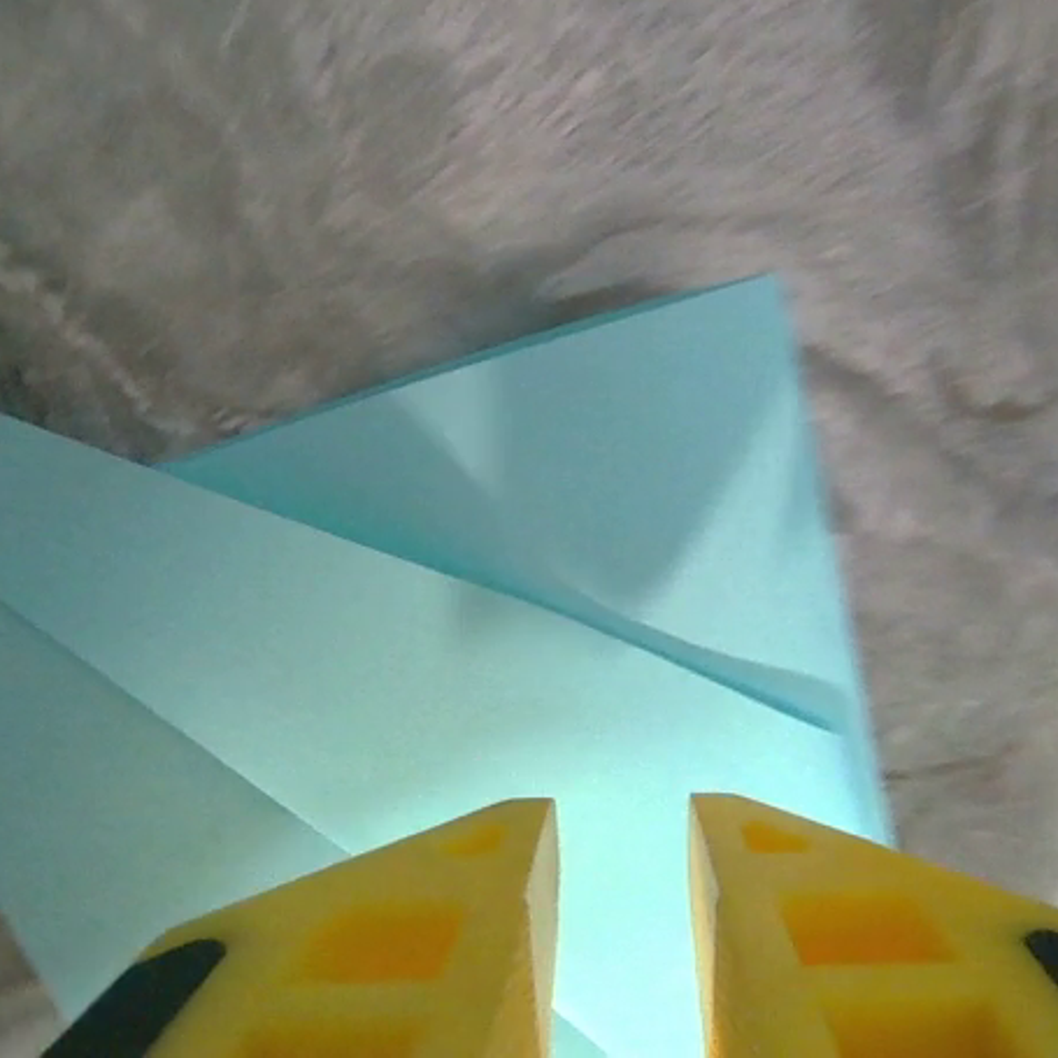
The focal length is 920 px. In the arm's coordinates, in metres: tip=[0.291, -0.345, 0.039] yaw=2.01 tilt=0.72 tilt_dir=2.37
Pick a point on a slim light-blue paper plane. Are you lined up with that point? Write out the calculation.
Slim light-blue paper plane: pixel (533, 568)
Going straight down, the gripper lands at: (487, 754)
Error right in the image ≈ 0.007 m
Error up in the image ≈ 0.023 m
Image right, in the arm's axes = (cos(yaw), sin(yaw)) = (cos(2.01), sin(2.01)) = (-0.425, 0.905)
Image up, in the arm's axes = (-sin(yaw), cos(yaw)) = (-0.905, -0.425)
Move = error right * image right + error up * image up = 0.007 * (-0.425, 0.905) + 0.023 * (-0.905, -0.425) = (-0.024, -0.003) m
Target = tip + move = (0.291, -0.345) + (-0.024, -0.003) = (0.267, -0.348) m
Length of the move = sqrt((-0.024)^2 + (-0.003)^2) = 0.024 m
Lined up (within 0.02 m)? 0.024 >= 0.02, so no
